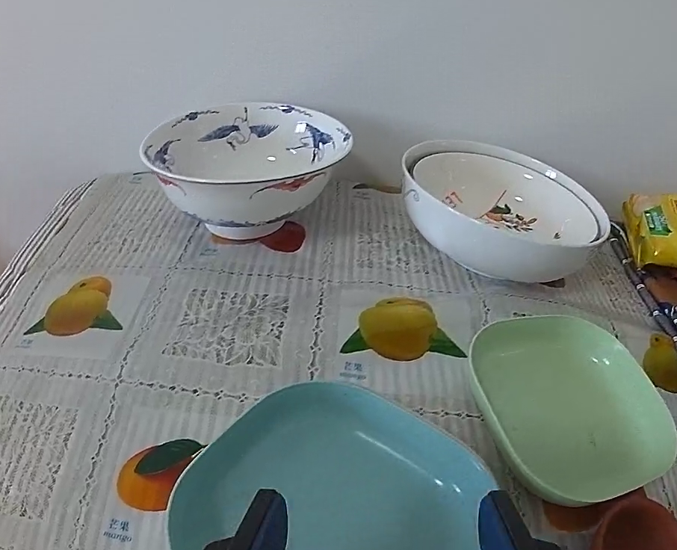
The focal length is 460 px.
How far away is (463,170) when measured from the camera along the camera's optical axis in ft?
1.522

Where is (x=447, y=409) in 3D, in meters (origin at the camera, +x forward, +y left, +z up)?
(0.274, -0.068, -0.084)

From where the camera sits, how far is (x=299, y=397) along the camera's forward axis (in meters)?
0.242

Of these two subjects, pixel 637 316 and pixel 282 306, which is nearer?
pixel 282 306

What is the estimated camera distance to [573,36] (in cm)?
40.5

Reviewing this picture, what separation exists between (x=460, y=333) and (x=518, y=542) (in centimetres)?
25.3

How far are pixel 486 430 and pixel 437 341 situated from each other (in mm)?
74

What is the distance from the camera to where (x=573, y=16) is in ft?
1.283

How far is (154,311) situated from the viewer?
32.2 cm

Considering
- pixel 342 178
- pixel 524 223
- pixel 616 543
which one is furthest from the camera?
pixel 342 178

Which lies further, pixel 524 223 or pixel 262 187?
pixel 524 223

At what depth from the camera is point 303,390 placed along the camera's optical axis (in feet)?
0.798

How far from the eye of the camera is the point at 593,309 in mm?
374

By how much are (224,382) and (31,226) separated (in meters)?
0.461

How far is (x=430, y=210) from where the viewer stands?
352mm

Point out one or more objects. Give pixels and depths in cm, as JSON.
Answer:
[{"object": "table", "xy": [39, 432], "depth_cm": 23.4}, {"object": "blue plate", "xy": [337, 529], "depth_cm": 19.9}]

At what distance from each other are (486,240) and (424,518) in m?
0.206

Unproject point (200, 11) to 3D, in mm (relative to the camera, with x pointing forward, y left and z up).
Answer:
(405, 144, 279)
